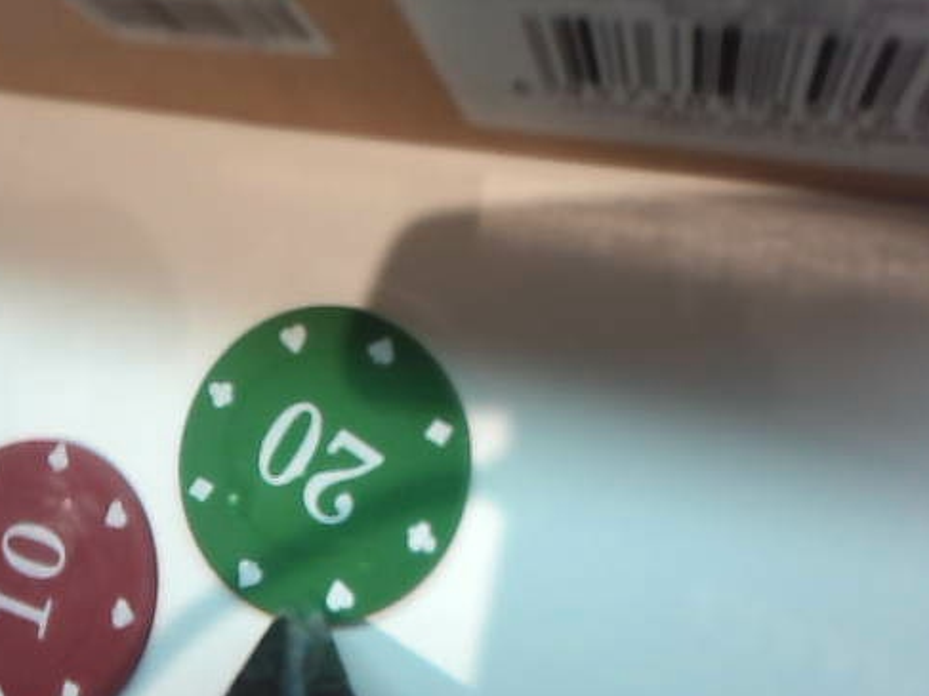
After a horizontal flip of the picture, which one should I tell a viewer is the rightmost, the green chip at <325, 458> or the dark red chip at <37, 565>? The dark red chip
In the camera's view, which way would the green chip at <325, 458> need to slide to line up with the dark red chip at <37, 565>: right or left? Left
